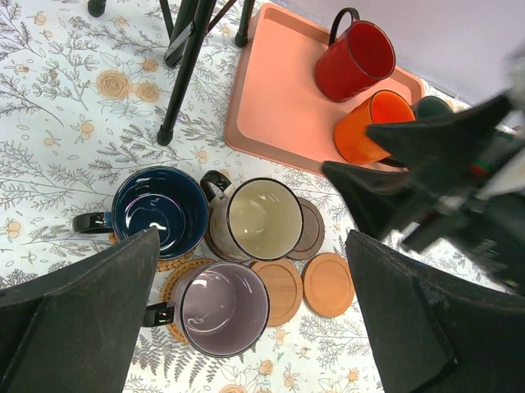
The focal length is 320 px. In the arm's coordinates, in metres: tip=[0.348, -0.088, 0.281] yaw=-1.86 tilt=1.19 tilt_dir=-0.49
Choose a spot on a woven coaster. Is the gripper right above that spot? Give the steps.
Woven coaster: at (174, 278)
Spot straight below the gripper: (175, 261)
Error right in the picture ≈ 0.018 m
Error up in the picture ≈ -0.015 m
Picture right, in the arm's axes = (cos(yaw), sin(yaw)) = (cos(-1.86), sin(-1.86)) = (-0.285, -0.958)
Picture up, in the arm's axes = (-sin(yaw), cos(yaw)) = (0.958, -0.285)
Move = error right * picture right + error up * picture up = 0.018 * (-0.285, -0.958) + (-0.015) * (0.958, -0.285) = (-0.019, -0.013) m
Target = tip + move = (0.348, -0.088) + (-0.019, -0.013) = (0.329, -0.101) m
Length of the move = sqrt((-0.019)^2 + (-0.013)^2) = 0.023 m
Lined up (within 0.02 m)? 0.023 >= 0.02, so no
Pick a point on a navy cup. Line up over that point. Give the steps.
Navy cup: at (160, 211)
Spot straight below the gripper: (175, 261)
Error right in the picture ≈ -0.007 m
Error up in the picture ≈ 0.061 m
Picture right, in the arm's axes = (cos(yaw), sin(yaw)) = (cos(-1.86), sin(-1.86)) = (-0.285, -0.958)
Picture up, in the arm's axes = (-sin(yaw), cos(yaw)) = (0.958, -0.285)
Move = error right * picture right + error up * picture up = -0.007 * (-0.285, -0.958) + 0.061 * (0.958, -0.285) = (0.060, -0.011) m
Target = tip + move = (0.348, -0.088) + (0.060, -0.011) = (0.408, -0.099) m
Length of the move = sqrt(0.060^2 + (-0.011)^2) = 0.061 m
Lined up to begin with (within 0.02 m)? 0.061 >= 0.02, so no
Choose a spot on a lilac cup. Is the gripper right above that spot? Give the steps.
Lilac cup: at (224, 308)
Spot straight below the gripper: (175, 261)
Error right in the picture ≈ 0.073 m
Error up in the picture ≈ -0.047 m
Picture right, in the arm's axes = (cos(yaw), sin(yaw)) = (cos(-1.86), sin(-1.86)) = (-0.285, -0.958)
Picture up, in the arm's axes = (-sin(yaw), cos(yaw)) = (0.958, -0.285)
Move = error right * picture right + error up * picture up = 0.073 * (-0.285, -0.958) + (-0.047) * (0.958, -0.285) = (-0.066, -0.057) m
Target = tip + move = (0.348, -0.088) + (-0.066, -0.057) = (0.282, -0.145) m
Length of the move = sqrt((-0.066)^2 + (-0.057)^2) = 0.087 m
Lined up (within 0.02 m)? 0.087 >= 0.02, so no
